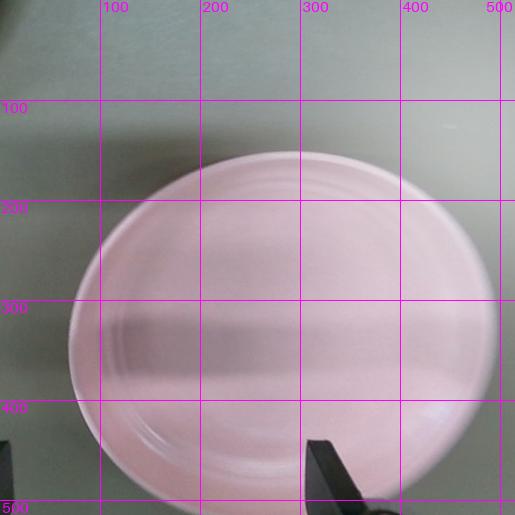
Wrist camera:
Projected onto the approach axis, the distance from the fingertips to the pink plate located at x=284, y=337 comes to 3.5 inches.
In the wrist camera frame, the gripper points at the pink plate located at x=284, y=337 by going up.
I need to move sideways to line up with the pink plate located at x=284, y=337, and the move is 2.3 inches right.
